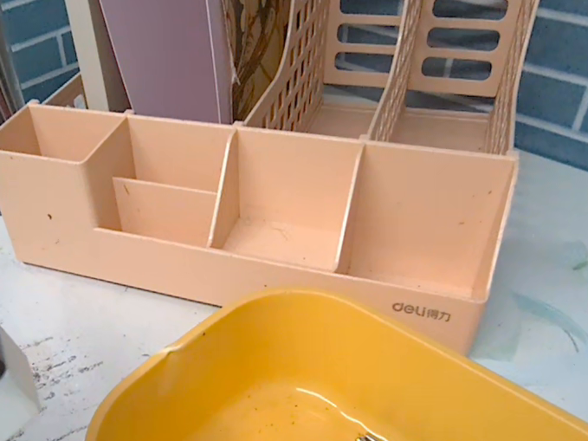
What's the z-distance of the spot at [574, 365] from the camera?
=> 389 mm
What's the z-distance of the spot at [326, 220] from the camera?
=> 425 mm
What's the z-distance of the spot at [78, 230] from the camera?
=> 394 mm
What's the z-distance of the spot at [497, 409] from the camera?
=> 281 mm
